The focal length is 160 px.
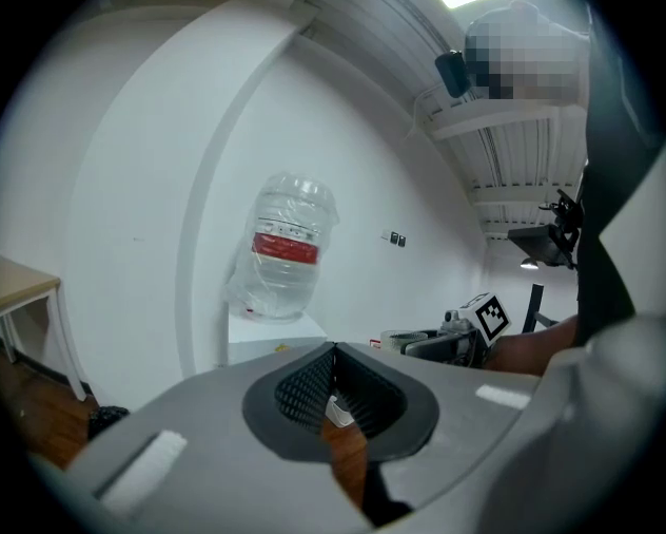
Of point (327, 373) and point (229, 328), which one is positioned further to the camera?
point (229, 328)

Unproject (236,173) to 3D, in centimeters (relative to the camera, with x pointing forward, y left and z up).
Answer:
(64.3, 47.3, 45.5)

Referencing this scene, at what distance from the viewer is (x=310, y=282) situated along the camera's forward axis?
1.646 ft

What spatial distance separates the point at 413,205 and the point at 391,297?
92.3 centimetres

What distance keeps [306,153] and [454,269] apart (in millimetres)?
2571

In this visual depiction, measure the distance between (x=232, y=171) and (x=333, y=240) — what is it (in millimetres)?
680

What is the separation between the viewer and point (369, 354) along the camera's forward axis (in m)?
0.087

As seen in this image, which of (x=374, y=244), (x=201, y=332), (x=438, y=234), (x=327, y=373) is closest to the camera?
(x=327, y=373)

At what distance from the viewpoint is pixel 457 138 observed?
149.4 cm

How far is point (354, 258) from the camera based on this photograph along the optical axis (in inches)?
43.37

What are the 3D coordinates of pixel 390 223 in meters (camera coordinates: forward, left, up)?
(1.256, -0.479, 0.366)

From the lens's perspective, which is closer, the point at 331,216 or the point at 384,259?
the point at 331,216

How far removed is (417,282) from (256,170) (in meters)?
1.707

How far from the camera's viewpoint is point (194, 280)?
1.968 ft

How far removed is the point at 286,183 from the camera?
0.423 metres

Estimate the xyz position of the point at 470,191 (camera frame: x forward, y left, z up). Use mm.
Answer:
(2424, -2778, 1524)

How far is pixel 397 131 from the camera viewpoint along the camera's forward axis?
3.899 ft

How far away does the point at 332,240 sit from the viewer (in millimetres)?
991

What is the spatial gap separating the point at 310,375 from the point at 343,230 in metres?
0.993

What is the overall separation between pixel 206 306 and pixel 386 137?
69.94 inches

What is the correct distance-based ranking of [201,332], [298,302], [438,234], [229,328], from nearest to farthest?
[229,328] < [298,302] < [201,332] < [438,234]

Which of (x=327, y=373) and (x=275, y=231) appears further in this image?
(x=275, y=231)

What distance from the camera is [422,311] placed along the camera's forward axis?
5.586 feet
